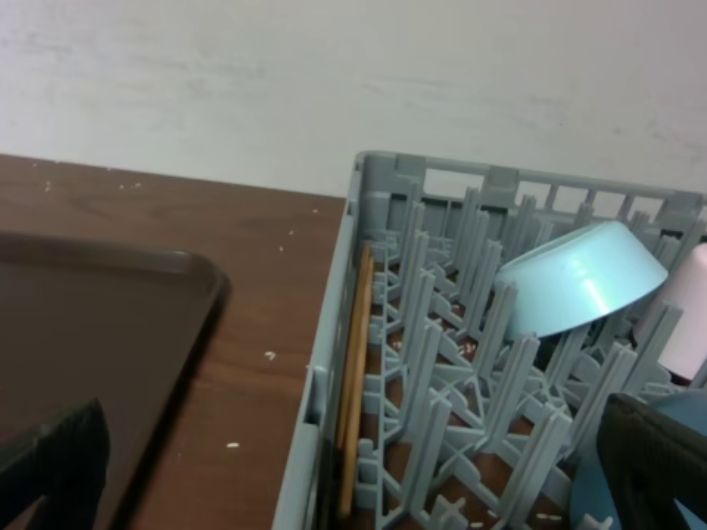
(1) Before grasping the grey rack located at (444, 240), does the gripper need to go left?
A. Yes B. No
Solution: B
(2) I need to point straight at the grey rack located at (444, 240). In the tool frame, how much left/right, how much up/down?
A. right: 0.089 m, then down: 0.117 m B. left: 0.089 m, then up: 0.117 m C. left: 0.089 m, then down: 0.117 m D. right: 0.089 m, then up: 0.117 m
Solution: A
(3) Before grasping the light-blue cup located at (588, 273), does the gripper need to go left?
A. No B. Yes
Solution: A
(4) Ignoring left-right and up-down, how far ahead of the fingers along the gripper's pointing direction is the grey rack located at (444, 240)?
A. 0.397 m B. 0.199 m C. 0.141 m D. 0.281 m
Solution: A
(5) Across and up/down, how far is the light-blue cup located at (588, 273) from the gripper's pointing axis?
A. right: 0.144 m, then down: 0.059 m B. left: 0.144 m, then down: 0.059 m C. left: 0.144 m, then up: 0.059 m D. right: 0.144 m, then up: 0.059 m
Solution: A
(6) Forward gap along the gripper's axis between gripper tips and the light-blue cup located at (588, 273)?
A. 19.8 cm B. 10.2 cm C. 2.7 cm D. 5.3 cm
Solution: A
